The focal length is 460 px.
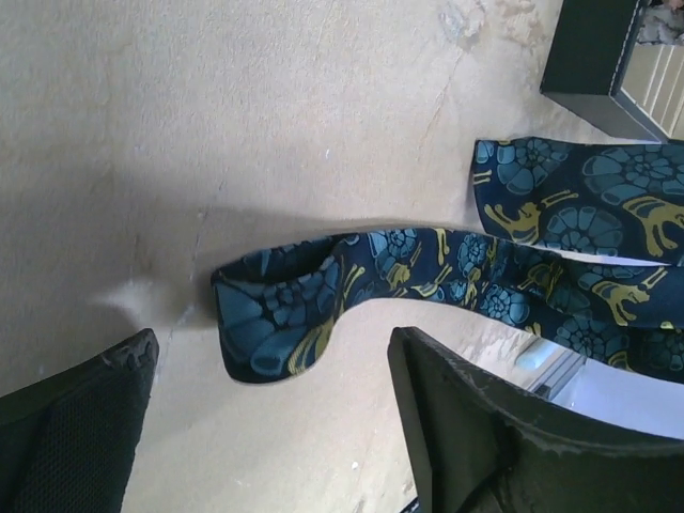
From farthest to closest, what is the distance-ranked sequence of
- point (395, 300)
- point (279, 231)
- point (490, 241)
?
point (490, 241)
point (395, 300)
point (279, 231)

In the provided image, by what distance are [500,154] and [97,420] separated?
264 mm

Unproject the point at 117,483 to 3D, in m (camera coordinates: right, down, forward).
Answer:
(-0.057, 0.058, 0.111)

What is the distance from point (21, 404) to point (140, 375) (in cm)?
4.6

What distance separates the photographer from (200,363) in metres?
0.17

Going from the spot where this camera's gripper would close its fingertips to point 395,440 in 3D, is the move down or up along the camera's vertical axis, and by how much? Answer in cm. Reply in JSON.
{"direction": "down", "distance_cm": 10.5}

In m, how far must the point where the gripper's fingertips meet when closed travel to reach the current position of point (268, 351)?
0.01

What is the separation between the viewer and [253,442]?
0.690ft

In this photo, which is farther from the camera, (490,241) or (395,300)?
(490,241)

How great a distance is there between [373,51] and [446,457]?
0.16 m

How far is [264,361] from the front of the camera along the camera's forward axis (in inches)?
6.07

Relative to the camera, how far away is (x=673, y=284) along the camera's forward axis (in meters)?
0.26

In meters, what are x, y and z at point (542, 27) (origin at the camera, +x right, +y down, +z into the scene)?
(0.131, -0.150, 0.312)

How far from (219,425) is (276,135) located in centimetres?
12.2

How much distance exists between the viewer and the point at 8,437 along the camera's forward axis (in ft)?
0.23

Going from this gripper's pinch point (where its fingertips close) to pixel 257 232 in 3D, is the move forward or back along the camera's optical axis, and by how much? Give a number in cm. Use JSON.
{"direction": "forward", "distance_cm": 2.8}

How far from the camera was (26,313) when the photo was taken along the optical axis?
0.12 m

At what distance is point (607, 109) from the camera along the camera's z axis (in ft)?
1.17

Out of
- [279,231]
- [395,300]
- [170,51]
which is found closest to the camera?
[170,51]

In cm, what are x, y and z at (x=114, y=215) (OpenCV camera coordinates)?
(-6.8, -1.2, 13.1)

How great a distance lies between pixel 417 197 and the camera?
0.26 meters

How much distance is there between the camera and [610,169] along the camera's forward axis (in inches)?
10.44

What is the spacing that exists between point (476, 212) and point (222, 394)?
0.685 feet

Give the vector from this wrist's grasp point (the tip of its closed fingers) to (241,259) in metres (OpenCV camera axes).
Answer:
(-0.019, -0.025, 0.026)

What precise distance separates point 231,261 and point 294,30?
8.6 centimetres

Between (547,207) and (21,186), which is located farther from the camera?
(547,207)

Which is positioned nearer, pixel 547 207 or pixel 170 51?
pixel 170 51
